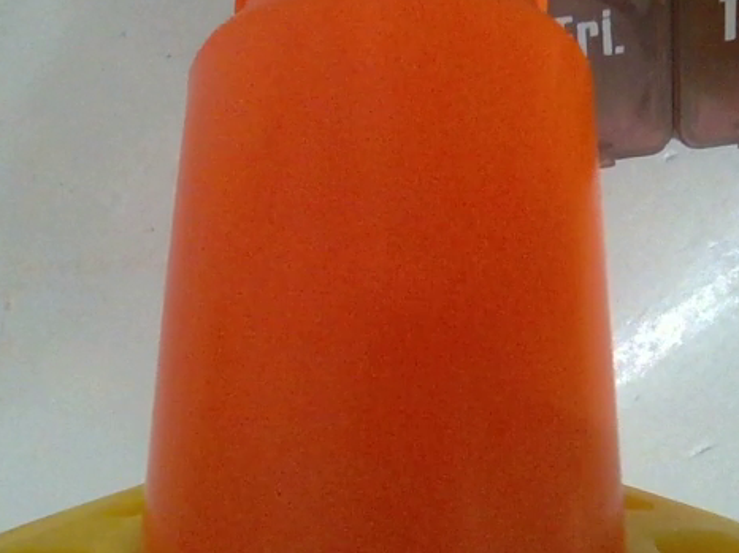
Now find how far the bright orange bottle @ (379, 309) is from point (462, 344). 0.009 meters
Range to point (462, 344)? 0.062 meters
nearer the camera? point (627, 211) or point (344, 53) point (344, 53)
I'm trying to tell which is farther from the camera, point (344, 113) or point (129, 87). point (129, 87)
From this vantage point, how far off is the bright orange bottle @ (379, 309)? 0.062 meters
